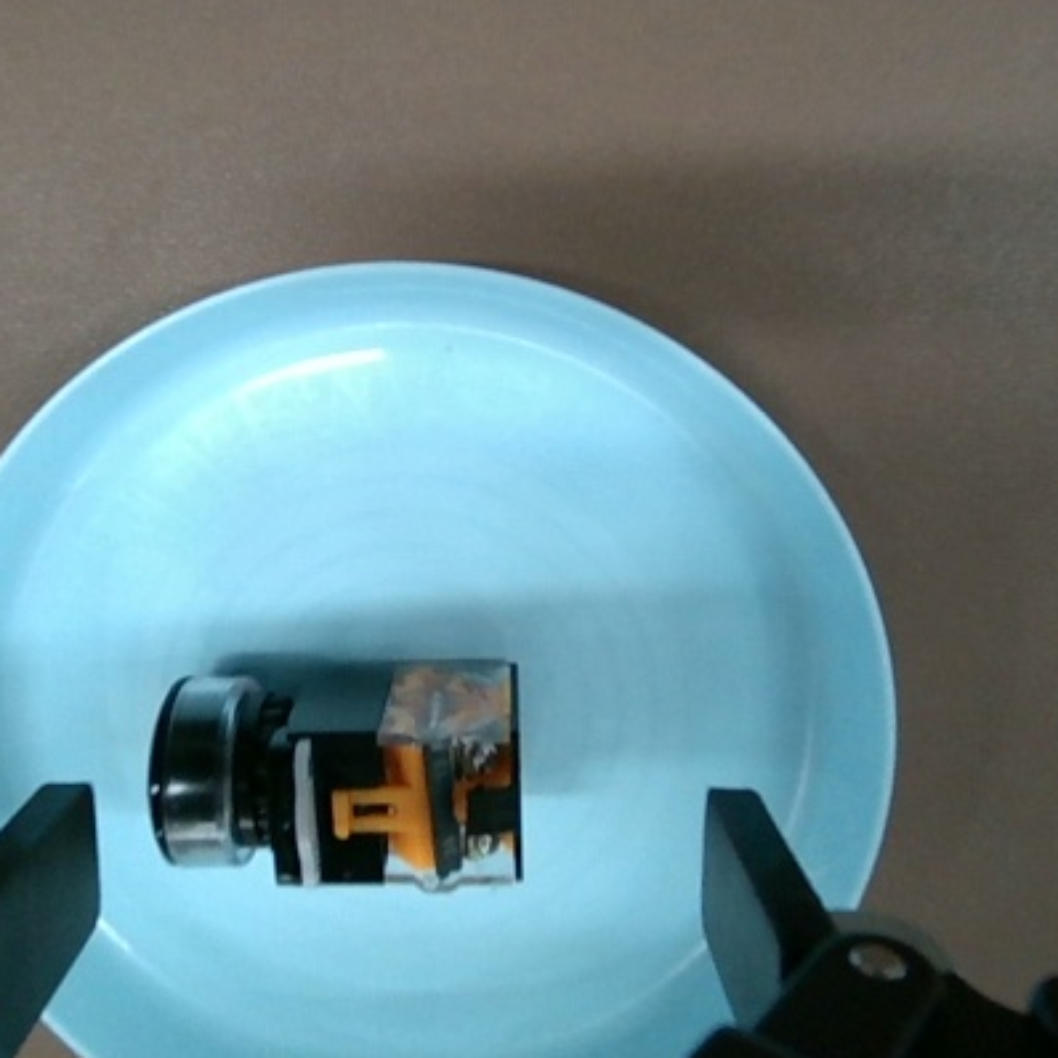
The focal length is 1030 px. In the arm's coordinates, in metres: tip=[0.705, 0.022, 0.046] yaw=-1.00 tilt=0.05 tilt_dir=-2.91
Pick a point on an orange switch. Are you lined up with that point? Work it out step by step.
Orange switch: at (349, 774)
Going straight down, the gripper lands at: (407, 804)
Error right in the image ≈ -0.010 m
Error up in the image ≈ 0.004 m
Image right, in the arm's axes = (cos(yaw), sin(yaw)) = (cos(-1.00), sin(-1.00)) = (0.540, -0.841)
Image up, in the arm's axes = (-sin(yaw), cos(yaw)) = (0.841, 0.540)
Move = error right × image right + error up × image up = -0.010 × (0.540, -0.841) + 0.004 × (0.841, 0.540) = (-0.002, 0.011) m
Goal = tip + move = (0.705, 0.022) + (-0.002, 0.011) = (0.703, 0.033) m
Distance to move = √((-0.002)² + 0.011²) = 0.011 m
Lined up (within 0.02 m)? 0.011 < 0.02, so yes
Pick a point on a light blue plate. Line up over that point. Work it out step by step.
Light blue plate: at (405, 338)
Going straight down, the gripper lands at: (407, 804)
Error right in the image ≈ 0.000 m
Error up in the image ≈ 0.080 m
Image right, in the arm's axes = (cos(yaw), sin(yaw)) = (cos(-1.00), sin(-1.00)) = (0.540, -0.841)
Image up, in the arm's axes = (-sin(yaw), cos(yaw)) = (0.841, 0.540)
Move = error right × image right + error up × image up = 0.000 × (0.540, -0.841) + 0.080 × (0.841, 0.540) = (0.067, 0.043) m
Goal = tip + move = (0.705, 0.022) + (0.067, 0.043) = (0.772, 0.065) m
Distance to move = √(0.067² + 0.043²) = 0.080 m
Already lined up (within 0.02 m)? 0.080 ≥ 0.02, so no
